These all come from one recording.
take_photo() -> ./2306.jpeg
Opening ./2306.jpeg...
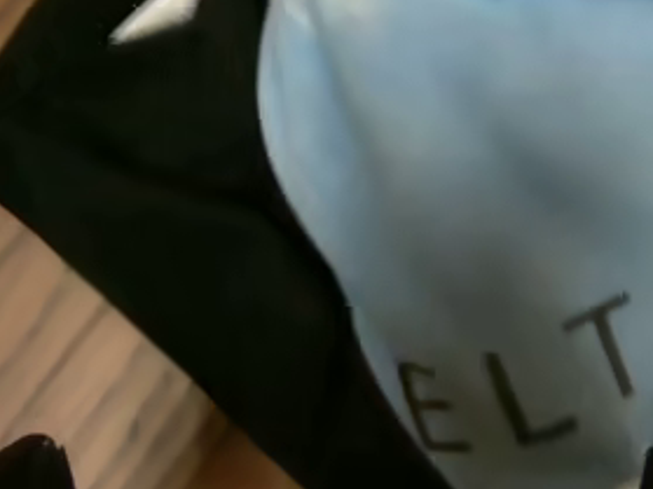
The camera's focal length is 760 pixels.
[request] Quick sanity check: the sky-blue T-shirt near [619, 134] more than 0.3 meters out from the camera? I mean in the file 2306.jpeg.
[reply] No.
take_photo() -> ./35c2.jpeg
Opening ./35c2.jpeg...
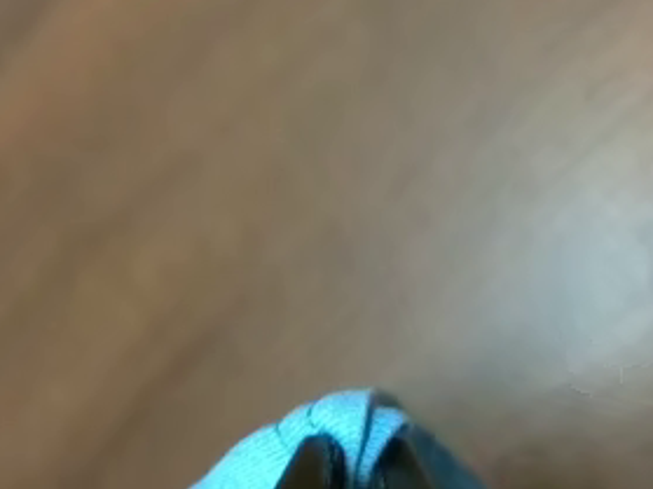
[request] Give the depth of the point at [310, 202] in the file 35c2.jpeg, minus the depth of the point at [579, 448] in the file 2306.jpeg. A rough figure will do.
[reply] 0.27 meters.
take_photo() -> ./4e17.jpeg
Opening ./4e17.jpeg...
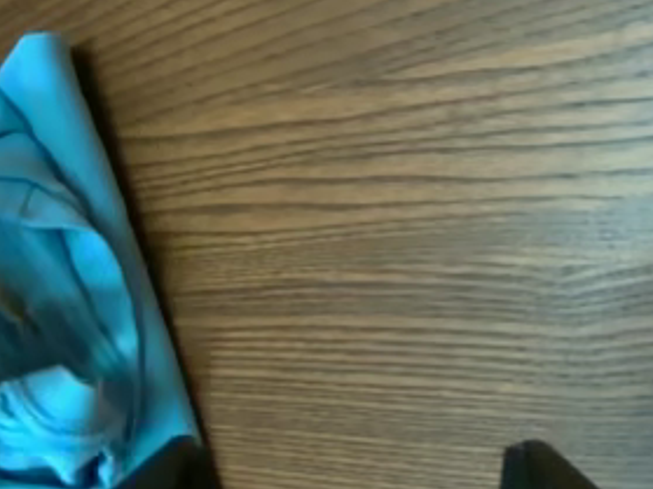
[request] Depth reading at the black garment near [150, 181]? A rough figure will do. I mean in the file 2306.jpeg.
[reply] 0.15 meters.
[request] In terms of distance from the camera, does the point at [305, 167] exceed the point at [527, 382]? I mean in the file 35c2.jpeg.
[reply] Yes.
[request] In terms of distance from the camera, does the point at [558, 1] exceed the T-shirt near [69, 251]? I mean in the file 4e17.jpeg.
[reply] No.
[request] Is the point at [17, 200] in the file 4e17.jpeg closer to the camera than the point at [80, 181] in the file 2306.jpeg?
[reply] No.
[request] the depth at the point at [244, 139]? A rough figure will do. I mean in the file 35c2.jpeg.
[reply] 0.40 meters.
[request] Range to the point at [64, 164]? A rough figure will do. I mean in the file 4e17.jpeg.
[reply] 0.32 meters.
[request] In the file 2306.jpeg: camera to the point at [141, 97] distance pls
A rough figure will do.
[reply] 0.15 meters.
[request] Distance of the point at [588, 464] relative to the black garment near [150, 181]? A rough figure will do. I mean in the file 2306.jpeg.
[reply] 0.09 meters.
